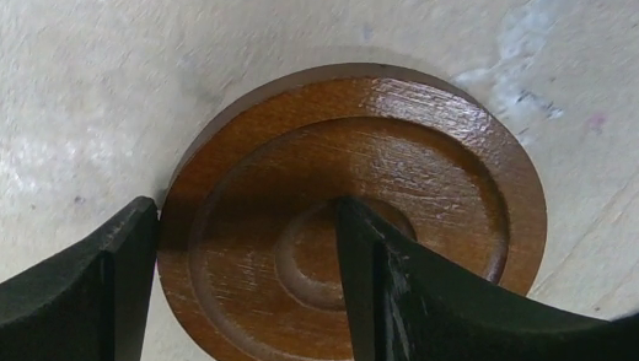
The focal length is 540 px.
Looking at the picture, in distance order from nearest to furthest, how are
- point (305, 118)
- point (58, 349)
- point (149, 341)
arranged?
point (58, 349) → point (305, 118) → point (149, 341)

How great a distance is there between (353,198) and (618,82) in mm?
77

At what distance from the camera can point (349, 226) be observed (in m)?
0.131

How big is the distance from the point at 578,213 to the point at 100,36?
14.5 centimetres

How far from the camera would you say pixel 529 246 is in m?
0.160

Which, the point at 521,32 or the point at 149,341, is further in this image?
the point at 149,341

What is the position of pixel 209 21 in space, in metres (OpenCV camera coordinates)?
(-0.027, -0.040, 0.129)

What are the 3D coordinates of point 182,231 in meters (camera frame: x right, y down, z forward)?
(-0.038, 0.014, 0.147)

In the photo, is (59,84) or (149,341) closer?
(59,84)

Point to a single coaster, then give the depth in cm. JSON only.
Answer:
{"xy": [449, 182], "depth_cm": 15.1}

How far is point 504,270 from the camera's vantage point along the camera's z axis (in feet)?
0.533

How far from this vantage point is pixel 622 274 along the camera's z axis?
18.3cm

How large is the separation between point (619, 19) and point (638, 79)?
18mm

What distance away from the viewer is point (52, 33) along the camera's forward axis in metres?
0.125

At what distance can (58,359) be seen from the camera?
2.74 inches

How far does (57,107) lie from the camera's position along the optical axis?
0.134 meters

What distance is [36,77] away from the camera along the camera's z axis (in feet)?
0.425
